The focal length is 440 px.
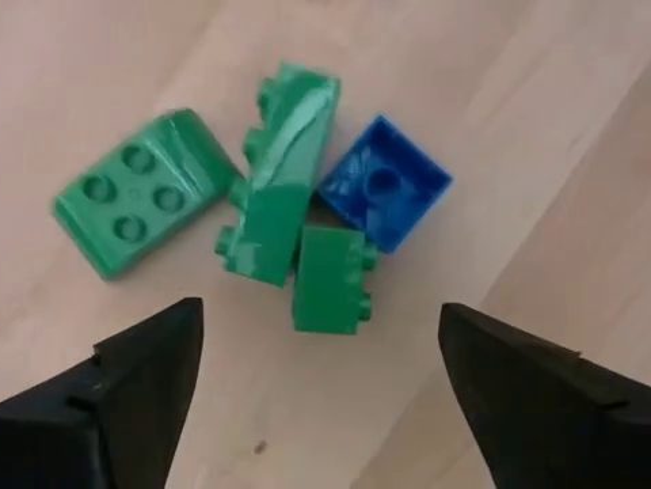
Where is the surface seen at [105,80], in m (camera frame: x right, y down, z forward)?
(-0.078, -0.058, 0.148)

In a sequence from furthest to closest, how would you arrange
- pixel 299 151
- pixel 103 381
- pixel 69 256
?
pixel 69 256
pixel 299 151
pixel 103 381

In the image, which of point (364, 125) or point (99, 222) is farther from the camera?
point (364, 125)

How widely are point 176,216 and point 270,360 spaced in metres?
0.062

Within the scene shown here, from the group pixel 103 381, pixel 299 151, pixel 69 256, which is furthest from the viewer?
pixel 69 256

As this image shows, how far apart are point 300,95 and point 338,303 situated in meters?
0.061

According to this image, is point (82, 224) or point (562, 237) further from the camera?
point (562, 237)

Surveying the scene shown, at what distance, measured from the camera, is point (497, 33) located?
0.162 m

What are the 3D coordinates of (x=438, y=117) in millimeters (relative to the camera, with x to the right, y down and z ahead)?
(40, -45, 161)

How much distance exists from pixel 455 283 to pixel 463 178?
1.49 inches

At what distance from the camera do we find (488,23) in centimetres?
16.1

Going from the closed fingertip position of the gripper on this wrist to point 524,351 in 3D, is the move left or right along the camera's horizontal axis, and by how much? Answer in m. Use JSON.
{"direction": "right", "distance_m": 0.035}

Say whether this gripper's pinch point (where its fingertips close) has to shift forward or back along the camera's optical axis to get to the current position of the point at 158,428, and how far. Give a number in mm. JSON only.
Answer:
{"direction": "back", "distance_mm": 36}

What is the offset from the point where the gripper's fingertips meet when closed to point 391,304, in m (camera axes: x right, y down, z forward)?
(0.023, 0.002, 0.053)

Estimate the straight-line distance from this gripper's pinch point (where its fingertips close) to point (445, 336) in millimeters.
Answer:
30

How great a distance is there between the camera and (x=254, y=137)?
128mm

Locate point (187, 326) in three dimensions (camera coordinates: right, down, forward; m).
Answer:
(-0.028, 0.017, 0.088)

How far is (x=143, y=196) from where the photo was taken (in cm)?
13.4

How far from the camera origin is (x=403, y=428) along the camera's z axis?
0.543 ft

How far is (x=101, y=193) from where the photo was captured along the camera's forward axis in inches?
5.23

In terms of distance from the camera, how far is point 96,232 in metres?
0.133

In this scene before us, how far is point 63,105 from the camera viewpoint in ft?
0.484

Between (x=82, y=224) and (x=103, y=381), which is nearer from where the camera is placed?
(x=103, y=381)

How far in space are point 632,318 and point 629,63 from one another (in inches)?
3.65

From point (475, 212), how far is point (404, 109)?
0.148 feet

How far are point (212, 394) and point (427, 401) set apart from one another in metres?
0.080

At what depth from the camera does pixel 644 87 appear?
168 millimetres
